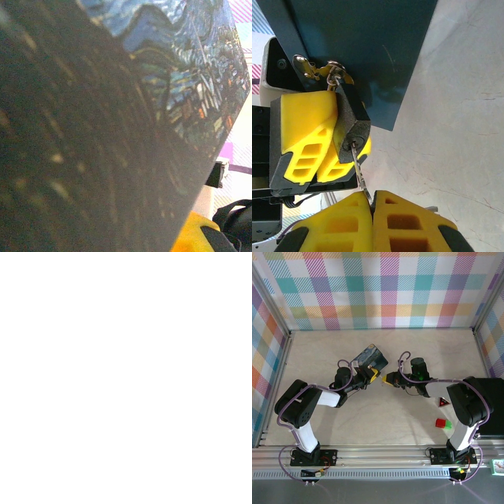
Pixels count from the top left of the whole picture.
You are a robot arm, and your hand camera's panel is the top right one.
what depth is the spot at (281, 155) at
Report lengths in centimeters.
10.1 centimeters
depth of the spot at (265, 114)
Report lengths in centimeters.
15.2 centimeters
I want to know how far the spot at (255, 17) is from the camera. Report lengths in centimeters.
55.5 centimeters
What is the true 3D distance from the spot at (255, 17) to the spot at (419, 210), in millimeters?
685 millimeters
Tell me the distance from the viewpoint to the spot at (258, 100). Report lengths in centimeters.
60.5 centimeters
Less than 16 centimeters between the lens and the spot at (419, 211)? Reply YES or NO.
YES
